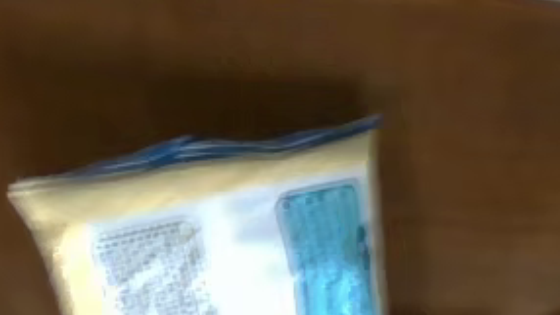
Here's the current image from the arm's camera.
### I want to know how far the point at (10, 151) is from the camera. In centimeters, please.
Approximately 28.7 cm.

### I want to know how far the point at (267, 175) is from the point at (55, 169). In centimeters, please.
It's about 10.2 cm.

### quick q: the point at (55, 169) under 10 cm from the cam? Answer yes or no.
No

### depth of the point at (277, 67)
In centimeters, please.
Roughly 27.9 cm.

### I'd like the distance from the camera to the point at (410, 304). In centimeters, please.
Depth: 27.2 cm.

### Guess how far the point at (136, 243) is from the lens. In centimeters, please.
Looks like 23.3 cm.

